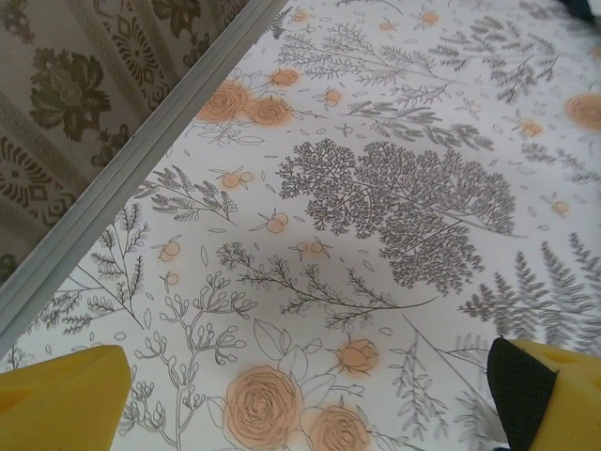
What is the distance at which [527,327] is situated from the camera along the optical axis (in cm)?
19.8

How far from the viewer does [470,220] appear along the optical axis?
9.05 inches

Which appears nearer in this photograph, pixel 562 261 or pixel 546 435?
pixel 546 435

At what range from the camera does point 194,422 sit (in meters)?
0.184

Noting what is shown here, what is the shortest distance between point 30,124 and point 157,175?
3.67 inches

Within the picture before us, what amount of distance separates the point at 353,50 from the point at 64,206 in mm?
275

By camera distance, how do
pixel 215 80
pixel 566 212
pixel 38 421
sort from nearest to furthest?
pixel 38 421 < pixel 566 212 < pixel 215 80

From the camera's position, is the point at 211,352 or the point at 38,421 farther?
the point at 211,352

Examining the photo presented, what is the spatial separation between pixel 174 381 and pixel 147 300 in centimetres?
5.0

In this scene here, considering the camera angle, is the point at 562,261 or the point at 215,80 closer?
the point at 562,261

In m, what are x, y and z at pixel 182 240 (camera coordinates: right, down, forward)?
(-0.077, 0.009, 0.233)

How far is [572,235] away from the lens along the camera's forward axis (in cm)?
22.2

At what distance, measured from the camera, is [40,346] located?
0.205 metres

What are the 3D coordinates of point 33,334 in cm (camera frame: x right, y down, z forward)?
(-15.6, 6.3, 20.8)

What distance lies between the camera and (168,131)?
28.0cm

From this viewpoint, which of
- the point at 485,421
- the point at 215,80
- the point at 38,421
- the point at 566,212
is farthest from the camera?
the point at 215,80

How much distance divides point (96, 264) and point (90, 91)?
0.481 feet

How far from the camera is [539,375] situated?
0.075 meters

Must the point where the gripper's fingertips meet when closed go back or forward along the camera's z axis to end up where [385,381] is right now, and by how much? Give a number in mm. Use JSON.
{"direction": "forward", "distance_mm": 95}

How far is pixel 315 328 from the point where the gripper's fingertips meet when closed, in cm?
11.2

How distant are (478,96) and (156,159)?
248 millimetres

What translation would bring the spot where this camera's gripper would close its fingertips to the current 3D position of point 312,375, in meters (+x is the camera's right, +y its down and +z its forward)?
(0.003, 0.044, 0.098)

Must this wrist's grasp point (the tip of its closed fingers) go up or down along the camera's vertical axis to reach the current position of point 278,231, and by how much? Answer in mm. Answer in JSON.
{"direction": "up", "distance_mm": 31}

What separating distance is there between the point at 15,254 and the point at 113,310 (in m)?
0.125

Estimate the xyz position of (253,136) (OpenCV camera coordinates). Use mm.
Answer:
(-37, -66, 270)

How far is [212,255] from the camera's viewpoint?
227 mm

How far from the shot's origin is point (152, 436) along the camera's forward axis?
181mm
